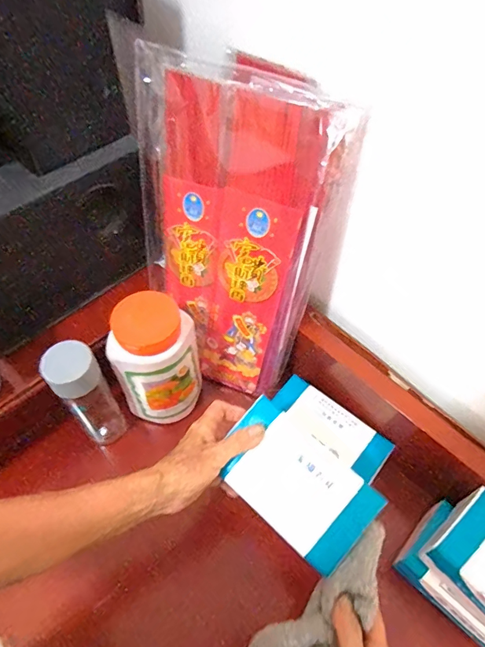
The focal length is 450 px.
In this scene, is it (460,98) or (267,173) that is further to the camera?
(460,98)

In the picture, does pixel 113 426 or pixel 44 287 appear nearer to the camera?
pixel 44 287

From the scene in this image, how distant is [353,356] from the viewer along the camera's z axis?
570mm

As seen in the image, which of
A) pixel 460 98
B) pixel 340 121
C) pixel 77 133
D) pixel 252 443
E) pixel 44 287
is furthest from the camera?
pixel 460 98

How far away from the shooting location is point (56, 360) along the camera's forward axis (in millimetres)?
472

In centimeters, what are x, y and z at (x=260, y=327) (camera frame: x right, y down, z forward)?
(2.3, 0.5, 56.4)

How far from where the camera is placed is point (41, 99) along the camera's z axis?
467mm

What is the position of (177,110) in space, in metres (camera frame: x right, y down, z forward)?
(-0.065, -0.213, 0.452)

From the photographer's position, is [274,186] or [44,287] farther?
[44,287]

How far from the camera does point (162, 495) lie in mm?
407

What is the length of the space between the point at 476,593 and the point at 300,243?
37.8 cm

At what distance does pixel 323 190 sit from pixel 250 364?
0.261 m

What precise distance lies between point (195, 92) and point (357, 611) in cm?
49.3

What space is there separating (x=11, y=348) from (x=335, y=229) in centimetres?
41.4

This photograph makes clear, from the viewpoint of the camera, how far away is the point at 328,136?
0.407 metres

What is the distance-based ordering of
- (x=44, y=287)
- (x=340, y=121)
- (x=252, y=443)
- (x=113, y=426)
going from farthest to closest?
(x=113, y=426), (x=44, y=287), (x=252, y=443), (x=340, y=121)

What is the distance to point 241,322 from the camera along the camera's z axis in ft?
1.863

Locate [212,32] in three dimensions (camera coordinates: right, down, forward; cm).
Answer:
(-4.1, -39.6, 61.7)

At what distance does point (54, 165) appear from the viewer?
0.504 m

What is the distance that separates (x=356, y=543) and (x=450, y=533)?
108 mm

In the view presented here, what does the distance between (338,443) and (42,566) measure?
0.343m

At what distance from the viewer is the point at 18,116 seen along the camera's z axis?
0.464 meters

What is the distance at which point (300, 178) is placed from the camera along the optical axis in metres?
0.438
